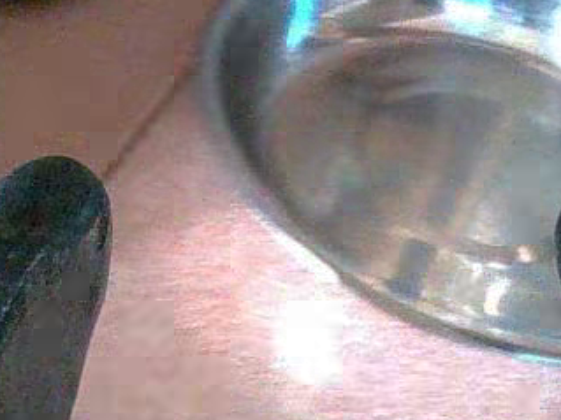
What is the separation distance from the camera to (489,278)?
0.589 feet

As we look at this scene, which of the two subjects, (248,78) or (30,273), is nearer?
(30,273)

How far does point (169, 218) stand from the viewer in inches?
7.31

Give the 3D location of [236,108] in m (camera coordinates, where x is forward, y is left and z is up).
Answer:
(0.208, 0.013, 0.030)

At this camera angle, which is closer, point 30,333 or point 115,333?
point 30,333

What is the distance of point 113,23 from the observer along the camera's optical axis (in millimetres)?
237

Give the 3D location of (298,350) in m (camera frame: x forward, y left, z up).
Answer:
(0.164, -0.004, -0.032)

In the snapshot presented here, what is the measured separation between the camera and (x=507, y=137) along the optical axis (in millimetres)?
216

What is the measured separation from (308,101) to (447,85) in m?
0.046

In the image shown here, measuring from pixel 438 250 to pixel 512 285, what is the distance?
2.0cm

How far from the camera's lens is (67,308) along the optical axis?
3.25 inches

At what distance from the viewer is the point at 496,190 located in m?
0.203

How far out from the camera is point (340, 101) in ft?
0.712

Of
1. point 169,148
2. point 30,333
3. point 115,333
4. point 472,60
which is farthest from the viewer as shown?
point 472,60

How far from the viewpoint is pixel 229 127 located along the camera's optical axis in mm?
194

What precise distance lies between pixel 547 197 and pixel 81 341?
155 millimetres

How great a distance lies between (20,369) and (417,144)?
0.157 m

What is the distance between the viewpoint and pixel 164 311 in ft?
0.551

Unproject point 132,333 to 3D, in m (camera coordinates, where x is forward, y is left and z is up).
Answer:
(0.164, 0.034, -0.028)

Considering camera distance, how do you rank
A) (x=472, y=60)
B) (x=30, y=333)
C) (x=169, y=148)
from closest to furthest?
(x=30, y=333) < (x=169, y=148) < (x=472, y=60)

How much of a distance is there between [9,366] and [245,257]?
113mm

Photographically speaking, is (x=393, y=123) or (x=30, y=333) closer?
(x=30, y=333)

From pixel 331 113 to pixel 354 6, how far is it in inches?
1.87
